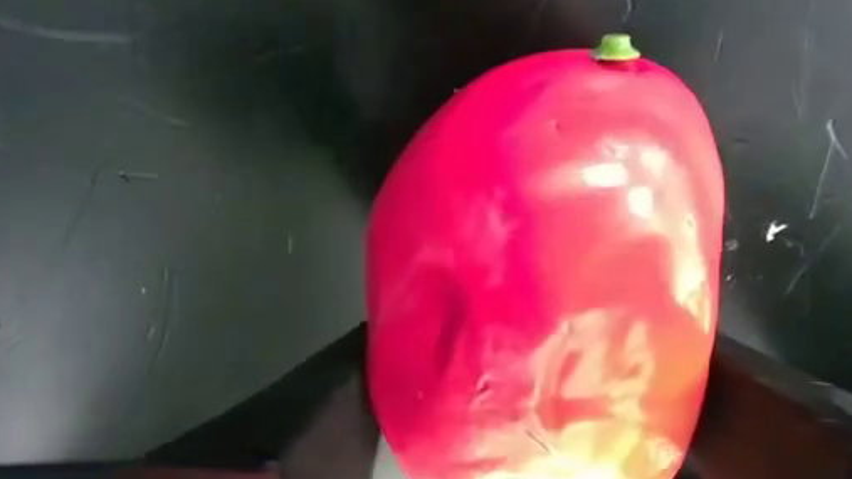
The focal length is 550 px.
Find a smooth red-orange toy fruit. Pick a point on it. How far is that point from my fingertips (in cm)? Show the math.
Where the fingertips would meet: at (543, 351), depth ≈ 10.9 cm
Smooth red-orange toy fruit: at (545, 301), depth ≈ 7.1 cm
Ahead = object depth - fingertip depth = 7.1 - 10.9 = -3.8 cm
Right of the fingertips ≈ -0.3 cm
Down from the fingertips ≈ -1.3 cm
Straight-line distance = sqrt(ahead^2 + right^2 + down^2) = sqrt((-3.8)^2 + (-0.3)^2 + (-1.3)^2) = 4.0 cm
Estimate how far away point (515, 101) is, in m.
0.073
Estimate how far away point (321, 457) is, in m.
0.071
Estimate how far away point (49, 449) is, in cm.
15.0
